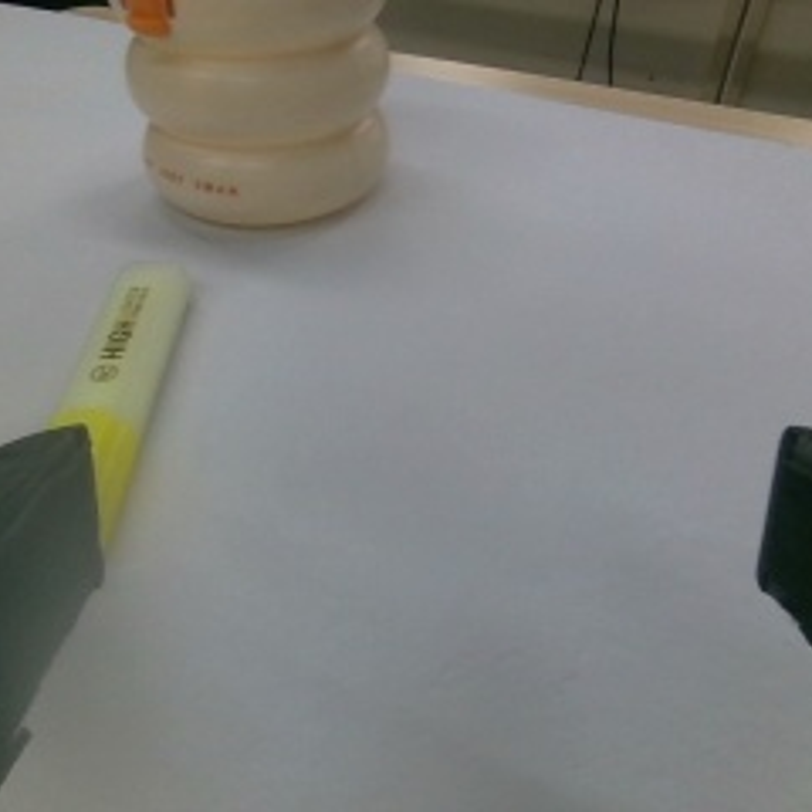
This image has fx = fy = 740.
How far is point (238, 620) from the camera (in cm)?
16.1
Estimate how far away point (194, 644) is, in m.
0.16
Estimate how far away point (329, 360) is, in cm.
23.0
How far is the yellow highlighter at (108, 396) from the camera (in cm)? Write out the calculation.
Actual size ≈ 2.2 cm
Endpoints: (74, 386), (151, 410)
Size in the image = √((151 − 74)² + (410 − 386)²) = 81 px
Distance = focal length × actual size / size in the image = 740 × 2.2 / 81 = 20.1 cm
